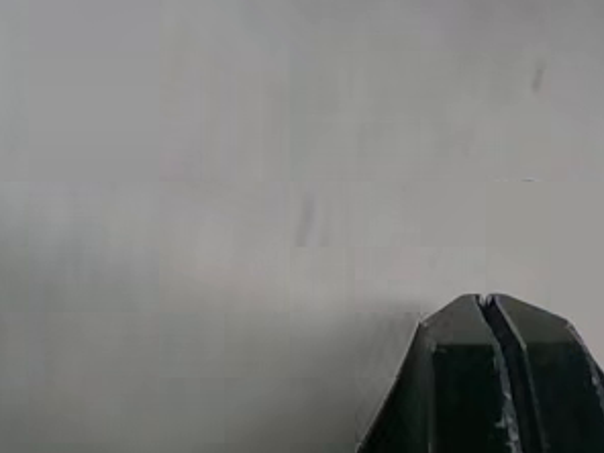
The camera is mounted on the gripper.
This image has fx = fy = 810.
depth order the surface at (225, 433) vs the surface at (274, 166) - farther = surface at (274, 166)
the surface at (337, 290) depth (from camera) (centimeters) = 11
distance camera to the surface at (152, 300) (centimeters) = 11
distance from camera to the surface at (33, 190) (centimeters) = 11
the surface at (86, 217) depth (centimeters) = 11
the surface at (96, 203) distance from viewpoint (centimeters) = 11
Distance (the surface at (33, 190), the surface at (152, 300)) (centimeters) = 2
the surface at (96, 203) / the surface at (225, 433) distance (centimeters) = 4
